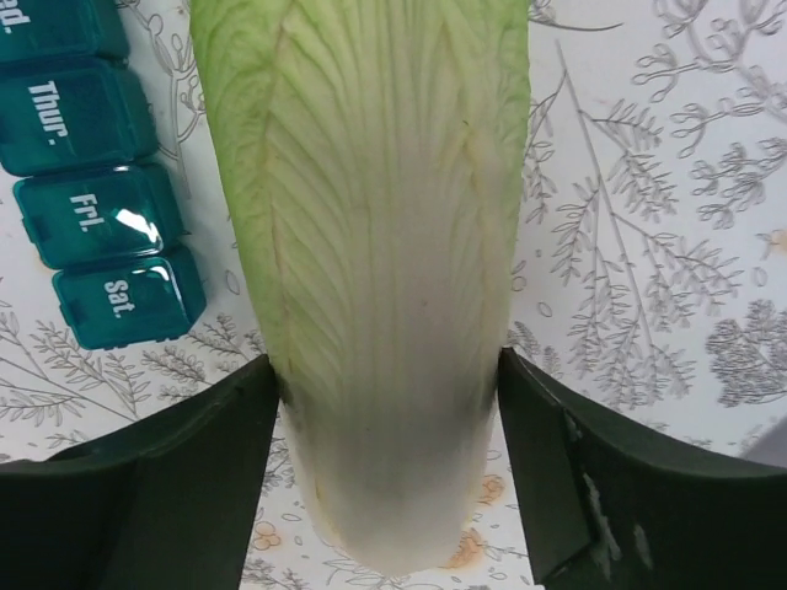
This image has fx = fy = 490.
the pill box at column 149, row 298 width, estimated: 0.027 m
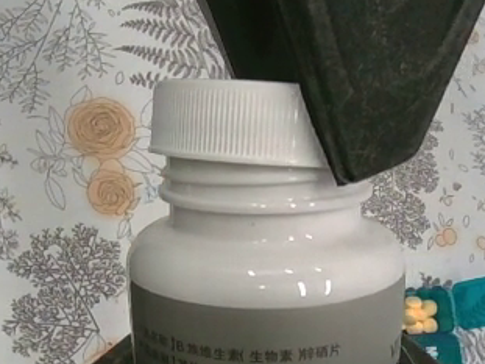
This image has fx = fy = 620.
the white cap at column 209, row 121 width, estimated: 0.012 m
